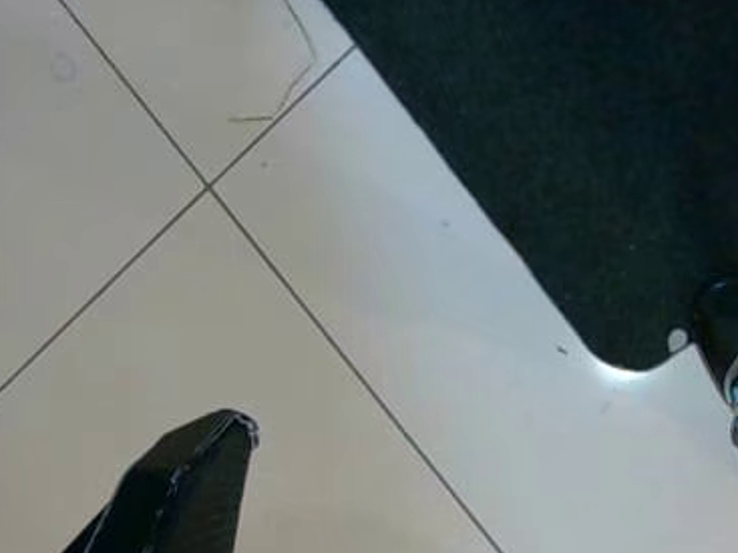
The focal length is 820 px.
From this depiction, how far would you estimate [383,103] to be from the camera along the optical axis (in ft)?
2.222

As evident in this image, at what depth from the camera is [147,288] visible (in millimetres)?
763

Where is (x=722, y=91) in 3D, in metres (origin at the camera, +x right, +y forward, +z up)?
(0.259, 0.588, 0.136)

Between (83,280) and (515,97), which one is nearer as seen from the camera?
(515,97)

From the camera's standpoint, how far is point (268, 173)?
28.28 inches

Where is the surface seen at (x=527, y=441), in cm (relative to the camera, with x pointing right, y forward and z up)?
(13.6, 68.5, -14.1)

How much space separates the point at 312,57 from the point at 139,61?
16.1 centimetres

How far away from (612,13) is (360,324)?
1.024 ft

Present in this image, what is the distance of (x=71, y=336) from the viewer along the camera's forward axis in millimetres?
799

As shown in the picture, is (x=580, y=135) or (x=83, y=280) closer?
(x=580, y=135)

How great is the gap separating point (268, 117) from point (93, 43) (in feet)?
0.583

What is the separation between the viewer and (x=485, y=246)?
66.4 centimetres

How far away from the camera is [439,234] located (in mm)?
679

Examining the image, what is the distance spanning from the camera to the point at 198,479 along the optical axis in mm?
90

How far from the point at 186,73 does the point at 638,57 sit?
1.234 ft

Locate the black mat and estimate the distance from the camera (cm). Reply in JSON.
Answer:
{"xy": [656, 75], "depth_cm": 59.5}

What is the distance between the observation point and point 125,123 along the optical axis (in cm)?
75.1
